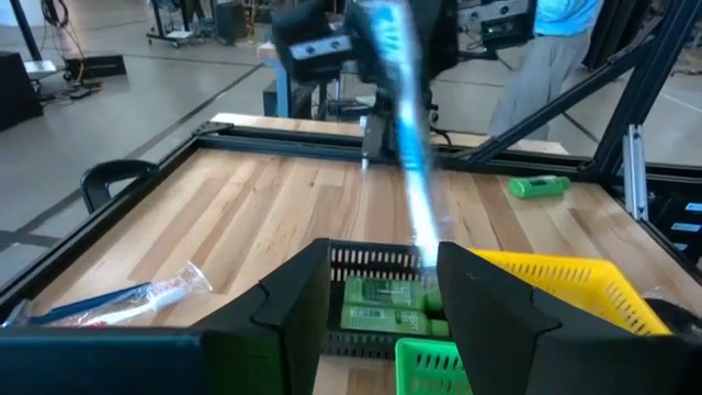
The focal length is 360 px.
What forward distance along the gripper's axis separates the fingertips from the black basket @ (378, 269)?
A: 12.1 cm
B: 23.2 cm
B
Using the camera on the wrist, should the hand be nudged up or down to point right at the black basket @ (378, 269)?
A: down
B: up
A
